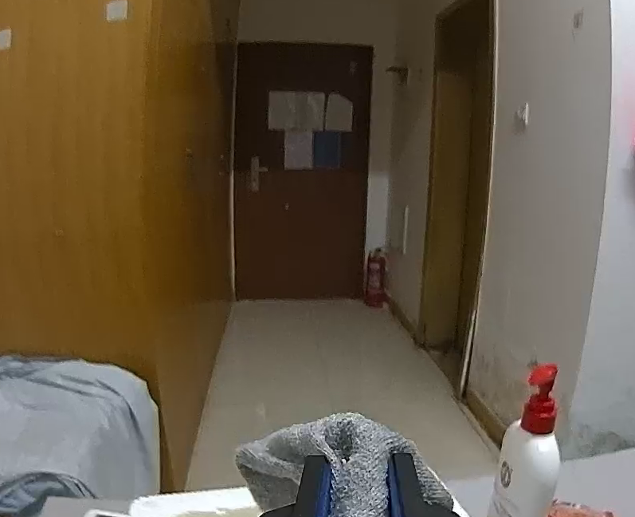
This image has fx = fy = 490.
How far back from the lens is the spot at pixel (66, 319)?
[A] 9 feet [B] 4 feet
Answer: B
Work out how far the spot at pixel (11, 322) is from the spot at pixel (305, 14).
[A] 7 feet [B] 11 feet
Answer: B
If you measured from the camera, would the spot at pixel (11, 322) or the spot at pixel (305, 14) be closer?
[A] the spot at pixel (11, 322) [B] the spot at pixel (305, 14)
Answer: A
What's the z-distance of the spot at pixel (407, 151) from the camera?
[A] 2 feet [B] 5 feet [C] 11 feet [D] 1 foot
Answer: C
